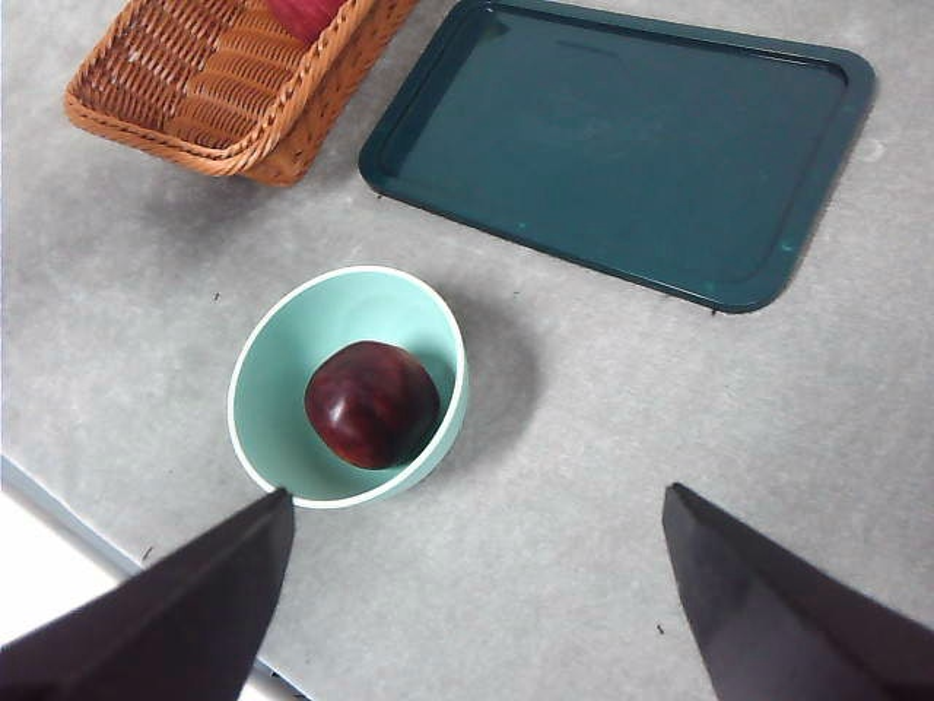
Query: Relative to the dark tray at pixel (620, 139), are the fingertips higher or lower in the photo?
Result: lower
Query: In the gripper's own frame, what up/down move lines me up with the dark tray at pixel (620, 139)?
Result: 0.047 m up
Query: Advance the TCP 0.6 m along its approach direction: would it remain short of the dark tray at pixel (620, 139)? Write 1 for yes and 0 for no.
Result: 0
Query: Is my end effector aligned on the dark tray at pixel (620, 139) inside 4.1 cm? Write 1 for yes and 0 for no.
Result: 0
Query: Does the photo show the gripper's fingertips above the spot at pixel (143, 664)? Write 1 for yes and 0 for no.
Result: 1
